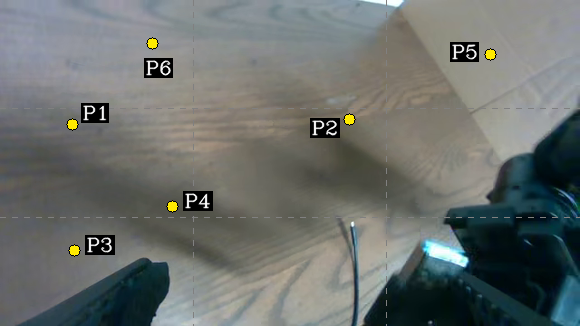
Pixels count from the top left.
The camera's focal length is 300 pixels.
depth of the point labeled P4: 33.0 cm
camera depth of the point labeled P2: 55.4 cm
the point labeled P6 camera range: 41.1 cm
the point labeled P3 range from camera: 27.1 cm
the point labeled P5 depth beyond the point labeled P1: 43.4 cm
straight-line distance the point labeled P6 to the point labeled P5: 79.1 cm
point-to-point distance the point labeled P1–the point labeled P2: 42.2 cm
